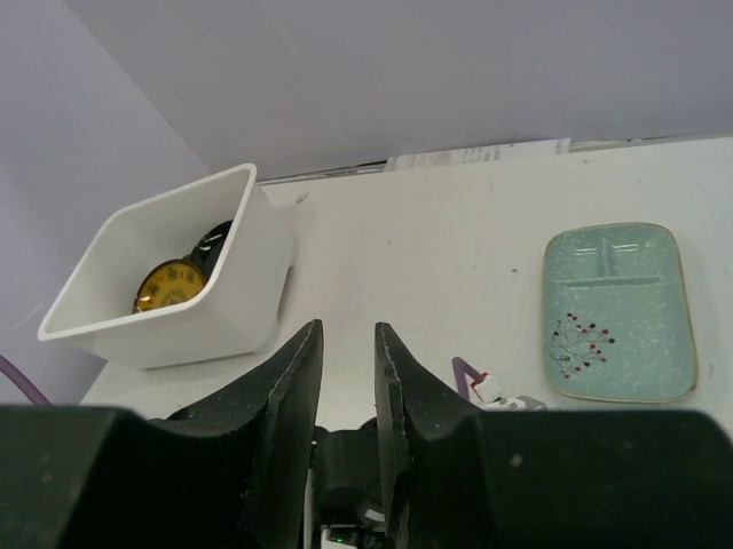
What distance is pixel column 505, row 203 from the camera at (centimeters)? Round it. 65cm.
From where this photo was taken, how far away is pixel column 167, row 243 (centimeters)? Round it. 84cm.
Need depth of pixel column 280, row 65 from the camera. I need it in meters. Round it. 0.77m.
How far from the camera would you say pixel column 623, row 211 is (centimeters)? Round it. 55cm.
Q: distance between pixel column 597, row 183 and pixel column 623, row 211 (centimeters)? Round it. 6cm.
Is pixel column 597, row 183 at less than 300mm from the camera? No.
